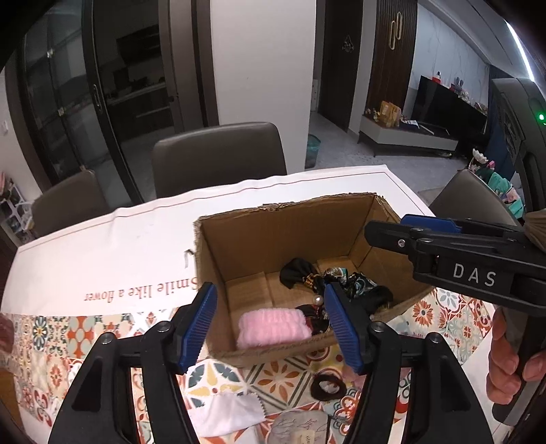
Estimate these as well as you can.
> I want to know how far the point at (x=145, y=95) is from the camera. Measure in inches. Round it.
around 83 in
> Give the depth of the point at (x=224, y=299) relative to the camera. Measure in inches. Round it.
around 11 in
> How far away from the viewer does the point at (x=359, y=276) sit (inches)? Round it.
around 12 in
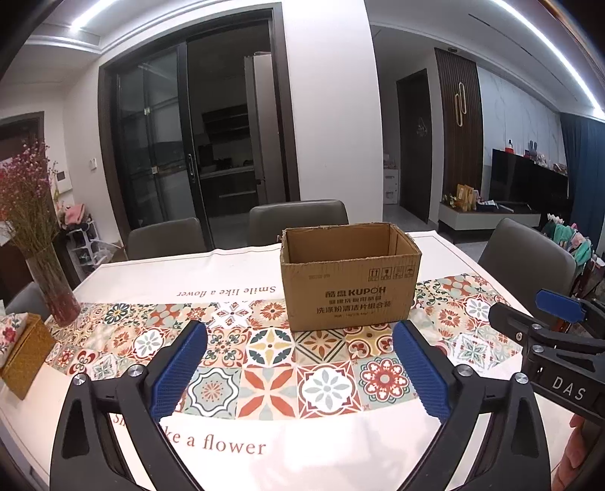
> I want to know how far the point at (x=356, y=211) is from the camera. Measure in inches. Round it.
around 64 in
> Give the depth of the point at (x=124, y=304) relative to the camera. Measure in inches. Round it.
around 21 in
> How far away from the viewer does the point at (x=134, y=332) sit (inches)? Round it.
around 17 in
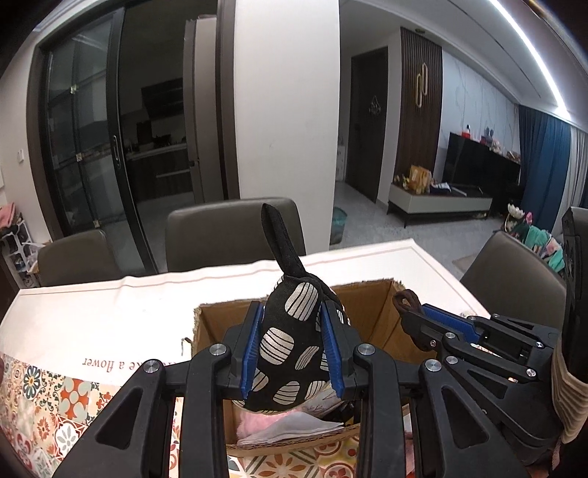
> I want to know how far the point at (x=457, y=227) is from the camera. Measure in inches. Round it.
around 92 in
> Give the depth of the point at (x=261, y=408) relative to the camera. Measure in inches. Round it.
around 4 in
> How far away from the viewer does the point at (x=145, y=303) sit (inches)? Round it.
around 16 in
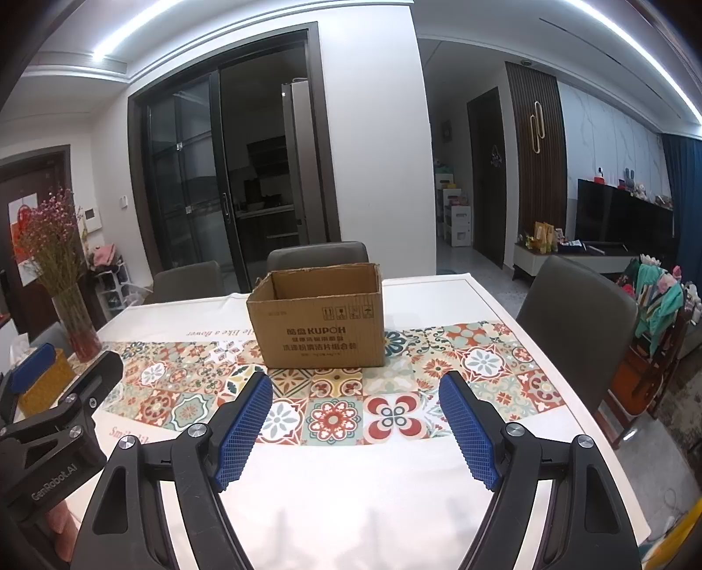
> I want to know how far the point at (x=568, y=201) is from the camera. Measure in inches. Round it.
around 83 in
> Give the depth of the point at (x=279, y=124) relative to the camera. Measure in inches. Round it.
around 119 in
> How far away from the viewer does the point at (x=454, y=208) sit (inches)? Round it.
around 135 in
